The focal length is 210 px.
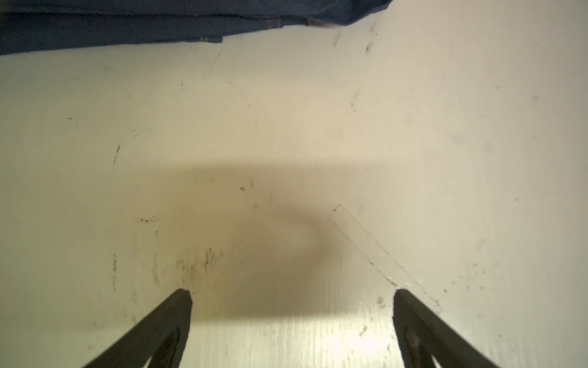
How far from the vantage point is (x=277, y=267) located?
12.8 centimetres

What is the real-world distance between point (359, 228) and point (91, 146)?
17.7cm

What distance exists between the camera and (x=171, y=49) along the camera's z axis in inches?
5.52

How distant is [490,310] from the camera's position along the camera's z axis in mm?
132

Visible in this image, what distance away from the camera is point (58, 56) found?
0.14m

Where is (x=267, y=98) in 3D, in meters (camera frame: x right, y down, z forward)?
(-0.018, -0.054, 0.140)

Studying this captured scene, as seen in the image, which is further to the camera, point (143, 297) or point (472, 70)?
point (472, 70)

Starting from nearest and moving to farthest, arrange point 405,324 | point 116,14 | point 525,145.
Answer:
point 405,324, point 116,14, point 525,145

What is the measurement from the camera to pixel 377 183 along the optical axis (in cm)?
13.7

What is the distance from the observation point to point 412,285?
0.13 metres

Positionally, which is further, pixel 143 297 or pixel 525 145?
pixel 525 145

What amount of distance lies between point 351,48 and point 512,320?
0.20 metres

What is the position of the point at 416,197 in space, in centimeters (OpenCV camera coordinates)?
(8.1, 0.8, 13.8)

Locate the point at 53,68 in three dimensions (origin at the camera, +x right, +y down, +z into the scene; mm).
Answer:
(-158, -71, 134)

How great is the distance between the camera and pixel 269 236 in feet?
0.42

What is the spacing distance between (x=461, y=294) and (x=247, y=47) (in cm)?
20.8

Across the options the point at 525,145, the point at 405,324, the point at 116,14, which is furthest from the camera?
the point at 525,145

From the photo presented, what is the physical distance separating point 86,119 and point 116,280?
0.317ft

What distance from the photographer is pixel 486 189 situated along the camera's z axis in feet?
0.46

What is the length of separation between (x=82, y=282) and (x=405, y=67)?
24.5cm

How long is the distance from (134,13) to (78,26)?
0.04m

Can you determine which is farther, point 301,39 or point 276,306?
point 301,39

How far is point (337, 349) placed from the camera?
4.91 inches
